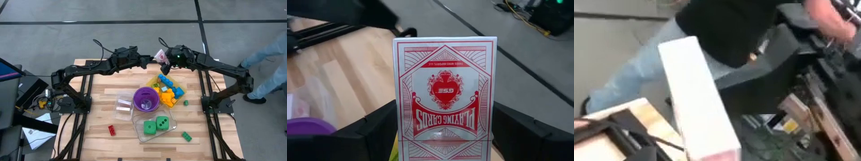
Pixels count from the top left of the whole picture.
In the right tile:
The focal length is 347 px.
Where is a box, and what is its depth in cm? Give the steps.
Pixel: (701, 134)
Opposite edges: (683, 141), (732, 127)
Apparent size = sqrt((732 - 683)**2 + (141 - 127)**2) = 51 px
Physical size ~ 2.1 cm
Distance from the camera = focal length * physical size / apparent size = 347 * 2.1 / 51 = 14.3 cm
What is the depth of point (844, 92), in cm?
19.6
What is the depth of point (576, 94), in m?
2.11
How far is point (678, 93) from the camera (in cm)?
15.3
